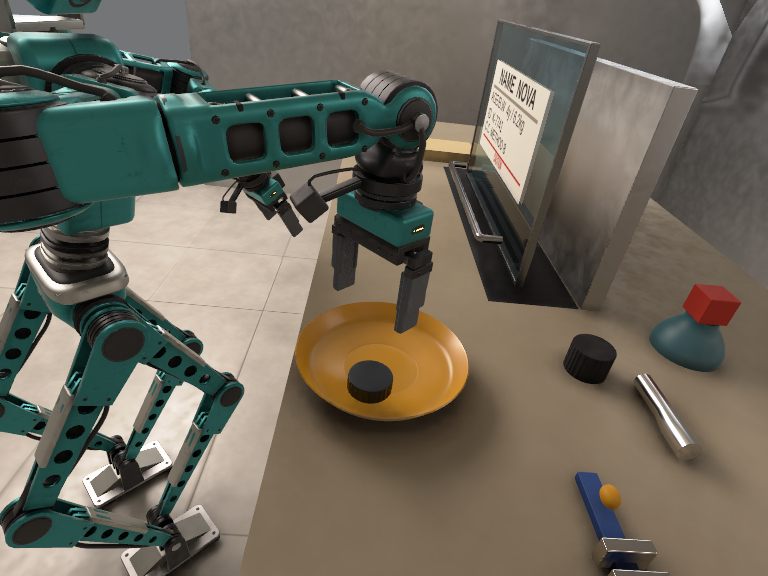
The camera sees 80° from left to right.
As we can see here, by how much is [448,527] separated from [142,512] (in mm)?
1089

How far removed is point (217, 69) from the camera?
278.2 centimetres

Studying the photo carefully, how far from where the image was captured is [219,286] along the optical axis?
7.145 feet

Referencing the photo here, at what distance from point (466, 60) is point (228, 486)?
2.580 metres

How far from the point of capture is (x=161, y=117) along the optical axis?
0.995 ft

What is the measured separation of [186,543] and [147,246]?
5.645ft

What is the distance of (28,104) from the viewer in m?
0.281

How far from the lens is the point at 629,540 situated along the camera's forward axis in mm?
488

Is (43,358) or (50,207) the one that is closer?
(50,207)

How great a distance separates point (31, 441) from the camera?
4.564ft

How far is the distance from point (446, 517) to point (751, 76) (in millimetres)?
3123

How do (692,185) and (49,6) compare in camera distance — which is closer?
(49,6)

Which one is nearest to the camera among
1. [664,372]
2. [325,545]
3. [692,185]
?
[325,545]

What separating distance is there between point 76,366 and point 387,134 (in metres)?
0.690

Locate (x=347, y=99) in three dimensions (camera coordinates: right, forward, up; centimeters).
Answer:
(-2.9, 36.5, 14.9)

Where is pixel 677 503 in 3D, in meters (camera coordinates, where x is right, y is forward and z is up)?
(0.365, 0.572, -0.268)

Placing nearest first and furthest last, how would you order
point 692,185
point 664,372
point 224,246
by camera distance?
point 664,372 → point 224,246 → point 692,185

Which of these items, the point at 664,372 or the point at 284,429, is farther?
the point at 664,372

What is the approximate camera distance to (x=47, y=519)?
803 millimetres

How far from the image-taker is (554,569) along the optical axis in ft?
1.600

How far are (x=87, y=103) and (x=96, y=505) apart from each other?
1296 millimetres

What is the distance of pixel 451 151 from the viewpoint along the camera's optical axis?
1.641 m

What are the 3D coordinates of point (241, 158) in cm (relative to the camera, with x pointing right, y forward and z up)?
(-11.1, 35.8, 10.1)
